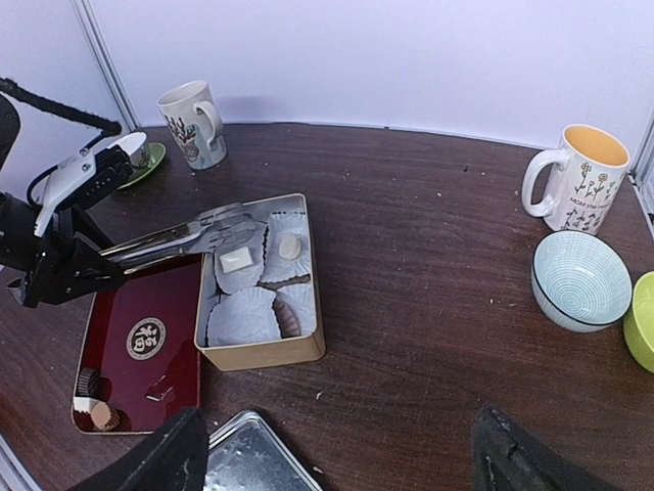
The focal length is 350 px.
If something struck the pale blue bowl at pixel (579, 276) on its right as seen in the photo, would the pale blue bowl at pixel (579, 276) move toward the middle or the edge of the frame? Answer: the middle
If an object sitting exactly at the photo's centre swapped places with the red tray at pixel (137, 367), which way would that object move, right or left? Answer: left
